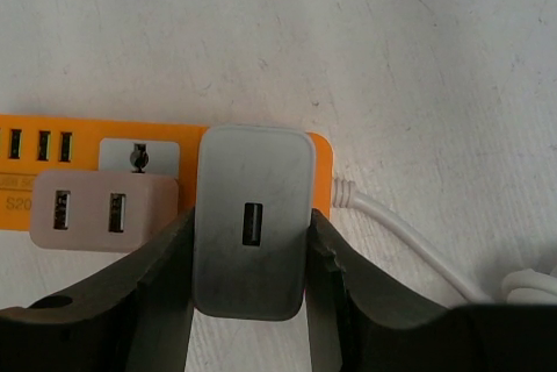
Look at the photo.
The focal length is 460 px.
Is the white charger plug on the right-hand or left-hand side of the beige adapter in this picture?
right
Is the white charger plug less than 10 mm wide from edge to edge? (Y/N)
N
